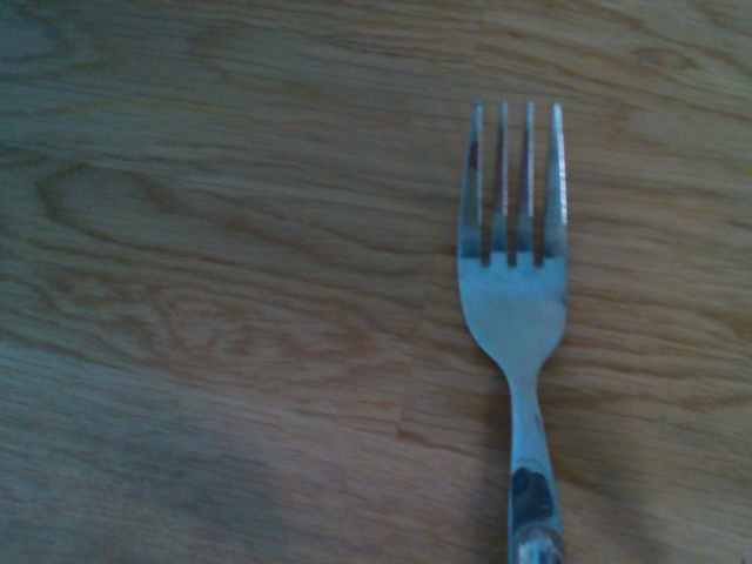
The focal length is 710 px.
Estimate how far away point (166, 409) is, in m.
0.176
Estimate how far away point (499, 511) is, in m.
0.169
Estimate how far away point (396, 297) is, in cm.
18.4
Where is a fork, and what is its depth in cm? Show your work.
Position in the image: (514, 307)
Edges: (470, 331), (563, 331)
Apparent span = 563 - 470 = 93 px
Real span ≈ 2.2 cm
Depth = focal length × real span / apparent span = 710 × 2.2 / 93 = 16.8 cm
